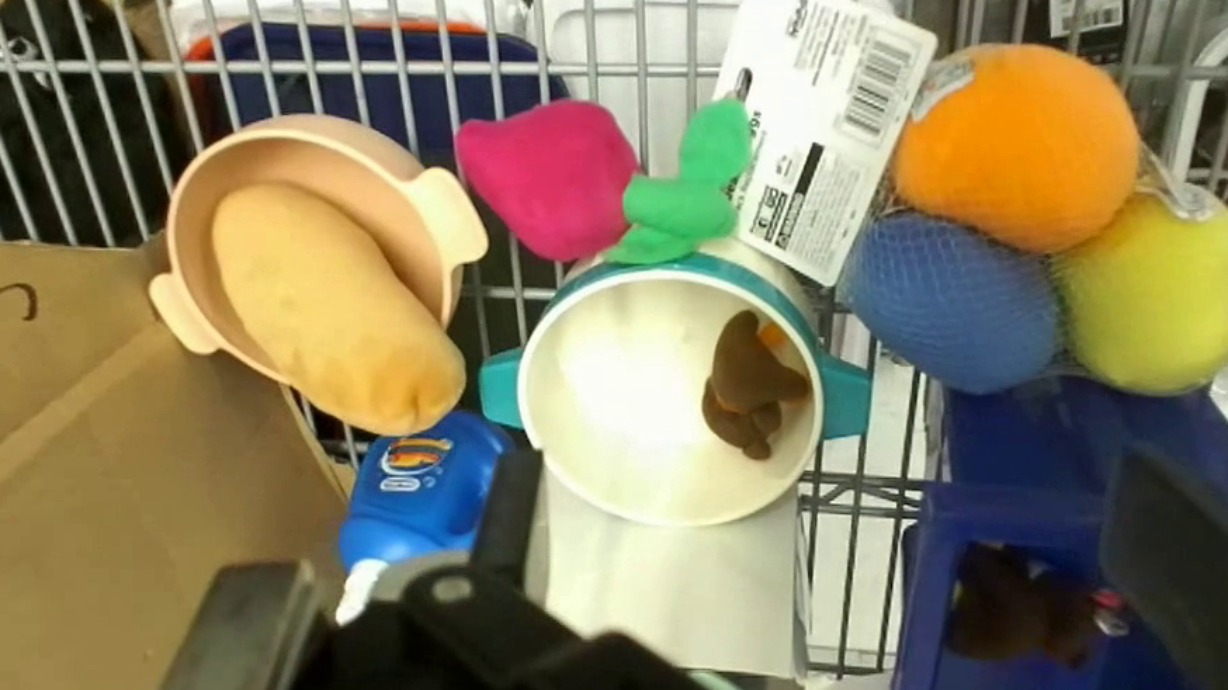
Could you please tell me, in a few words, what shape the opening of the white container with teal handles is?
Round, like a circle

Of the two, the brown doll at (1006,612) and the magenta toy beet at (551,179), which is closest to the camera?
The magenta toy beet

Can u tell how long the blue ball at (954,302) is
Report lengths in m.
0.085 meters

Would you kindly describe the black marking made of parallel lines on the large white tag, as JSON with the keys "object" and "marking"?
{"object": "large white tag", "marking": "barcode"}

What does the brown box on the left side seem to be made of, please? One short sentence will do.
It seems to be made of cardboard.

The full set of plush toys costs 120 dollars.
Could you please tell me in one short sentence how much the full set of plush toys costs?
The full set of plush toys costs 120 dollars.

